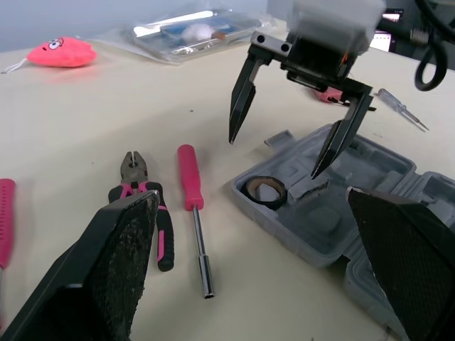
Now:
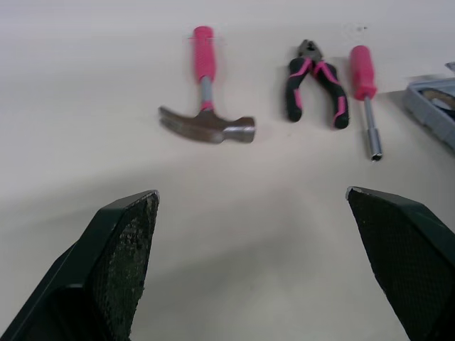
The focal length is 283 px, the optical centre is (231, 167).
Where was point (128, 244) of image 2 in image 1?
on the gripper
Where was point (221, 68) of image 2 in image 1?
[23, 235]
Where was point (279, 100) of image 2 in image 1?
hidden
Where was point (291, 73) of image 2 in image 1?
hidden
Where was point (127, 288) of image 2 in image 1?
on the gripper
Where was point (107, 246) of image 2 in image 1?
on the gripper
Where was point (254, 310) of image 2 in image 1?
out of view
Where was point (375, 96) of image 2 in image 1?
[206, 203]
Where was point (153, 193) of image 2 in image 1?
on the gripper
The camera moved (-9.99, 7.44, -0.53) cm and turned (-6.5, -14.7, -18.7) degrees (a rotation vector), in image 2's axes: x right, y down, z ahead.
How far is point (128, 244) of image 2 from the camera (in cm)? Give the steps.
Same point in image 1: it moves with the camera, so can't triangulate
Depth by eye ≈ 7.4 cm
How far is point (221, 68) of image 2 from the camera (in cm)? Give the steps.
Same point in image 1: (23, 235)
Lens distortion: too large to triangulate
Depth by eye ≈ 26.4 cm
